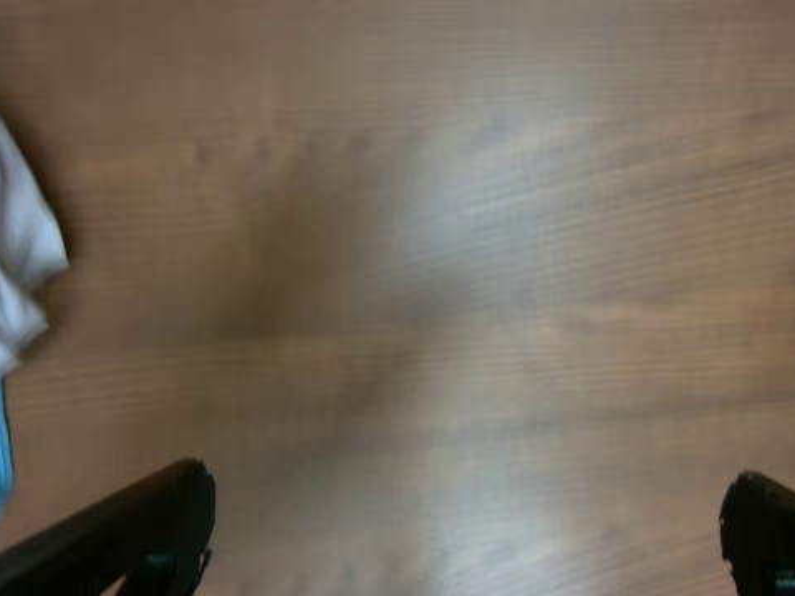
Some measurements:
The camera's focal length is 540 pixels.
Horizontally, the beige cloth @ 0,239 is offset from the gripper to the left.
Along the tool axis, the beige cloth @ 0,239 sits beyond the tool tip by 17.0 cm.
